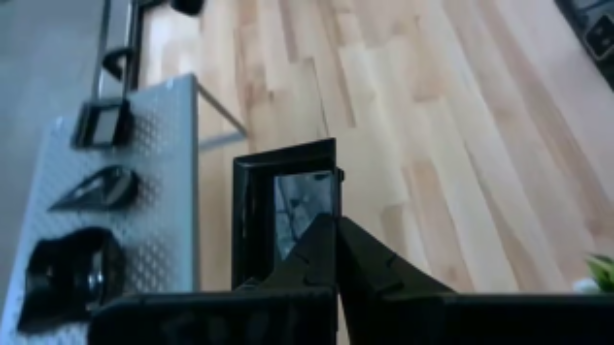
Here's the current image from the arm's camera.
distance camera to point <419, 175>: 416 mm
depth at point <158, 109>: 372 mm
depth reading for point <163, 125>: 361 mm
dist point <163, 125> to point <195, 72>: 277 mm
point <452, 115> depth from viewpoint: 432 mm
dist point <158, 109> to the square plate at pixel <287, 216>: 310 mm
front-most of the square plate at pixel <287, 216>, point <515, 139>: the square plate at pixel <287, 216>
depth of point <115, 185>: 332 mm
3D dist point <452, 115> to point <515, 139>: 84 mm
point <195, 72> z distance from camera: 596 mm
